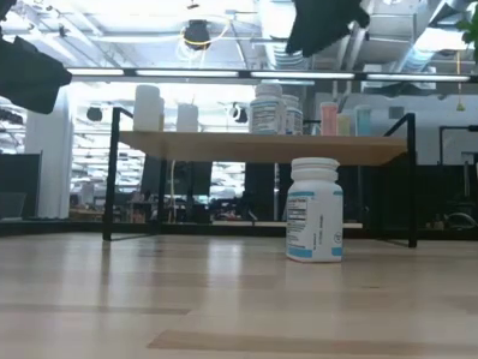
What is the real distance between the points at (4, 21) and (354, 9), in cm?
39.8
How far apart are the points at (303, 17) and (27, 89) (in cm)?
32.7
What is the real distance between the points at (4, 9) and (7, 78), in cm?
10.0
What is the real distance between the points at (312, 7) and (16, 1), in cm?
30.0
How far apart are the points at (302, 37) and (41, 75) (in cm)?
31.0
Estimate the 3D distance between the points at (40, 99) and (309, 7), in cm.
32.1
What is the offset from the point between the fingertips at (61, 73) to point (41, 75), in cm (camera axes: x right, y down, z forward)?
-1.0, 0.4, -1.3
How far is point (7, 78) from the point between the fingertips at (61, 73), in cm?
4.0
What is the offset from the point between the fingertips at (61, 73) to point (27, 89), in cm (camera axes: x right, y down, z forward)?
-3.9, 1.1, 1.2
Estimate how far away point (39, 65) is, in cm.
33.3
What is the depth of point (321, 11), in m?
0.455
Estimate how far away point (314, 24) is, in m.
0.501
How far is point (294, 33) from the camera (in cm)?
52.6
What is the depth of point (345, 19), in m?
0.563
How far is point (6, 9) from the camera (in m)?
0.379
